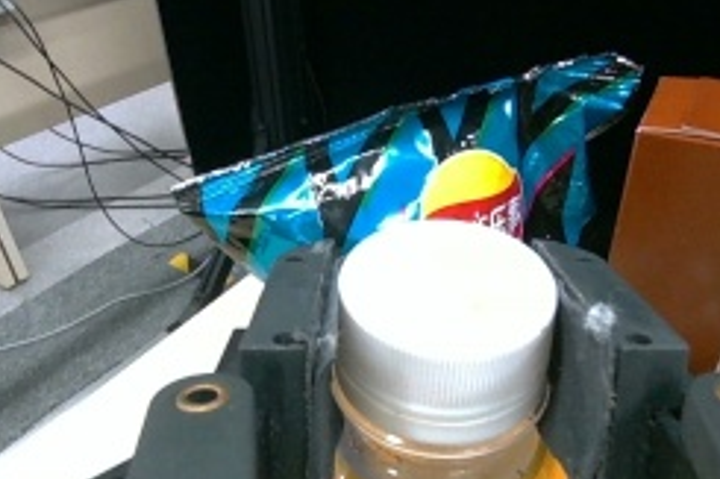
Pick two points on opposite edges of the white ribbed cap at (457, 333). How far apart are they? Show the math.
Actual size ≈ 2.4 cm
Edges: (343, 330), (552, 336)
Size in the image = √((552 − 343)² + (336 − 330)²) = 209 px
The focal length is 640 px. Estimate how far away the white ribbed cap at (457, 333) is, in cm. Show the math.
Depth = focal length × actual size ÷ size in the image = 640 × 2.4 ÷ 209 = 7.3 cm
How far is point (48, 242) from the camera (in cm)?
164.7
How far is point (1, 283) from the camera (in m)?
1.509
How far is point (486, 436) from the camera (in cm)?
7.4
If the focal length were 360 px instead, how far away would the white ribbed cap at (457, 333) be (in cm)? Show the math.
Depth = focal length × actual size ÷ size in the image = 360 × 2.4 ÷ 209 = 4.1 cm
